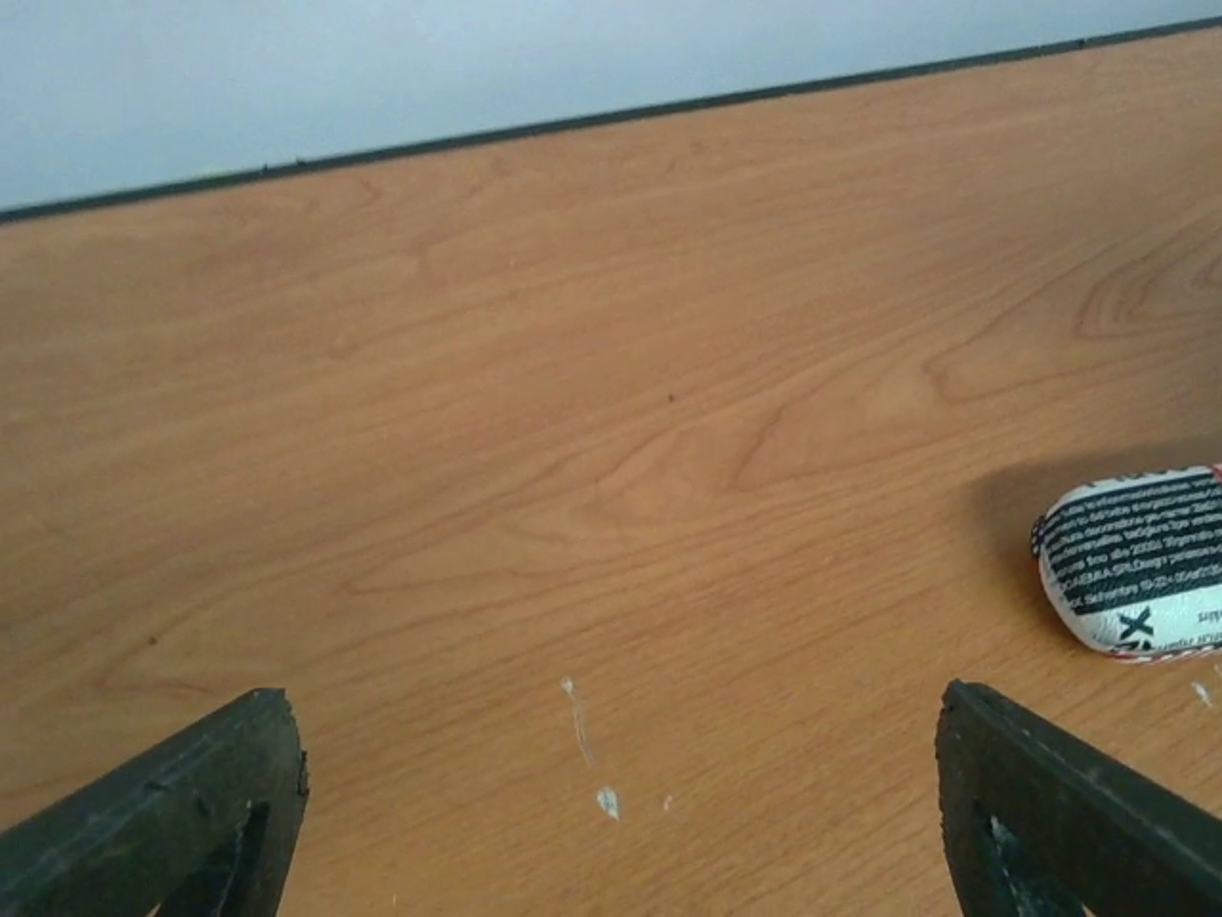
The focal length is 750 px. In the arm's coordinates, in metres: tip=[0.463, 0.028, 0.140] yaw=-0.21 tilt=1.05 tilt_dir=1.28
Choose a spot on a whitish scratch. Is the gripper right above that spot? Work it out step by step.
Whitish scratch: at (566, 682)
Going straight down, the gripper lands at: (554, 863)
Error right in the picture ≈ 0.002 m
Error up in the picture ≈ 0.048 m
Picture right, in the arm's axes = (cos(yaw), sin(yaw)) = (cos(-0.21), sin(-0.21)) = (0.978, -0.208)
Picture up, in the arm's axes = (-sin(yaw), cos(yaw)) = (0.208, 0.978)
Move = error right * picture right + error up * picture up = 0.002 * (0.978, -0.208) + 0.048 * (0.208, 0.978) = (0.012, 0.047) m
New position = tip + move = (0.463, 0.028) + (0.012, 0.047) = (0.475, 0.075) m
Distance to move = sqrt(0.012^2 + 0.047^2) = 0.049 m
Lined up (within 0.02 m)? 0.049 >= 0.02, so no
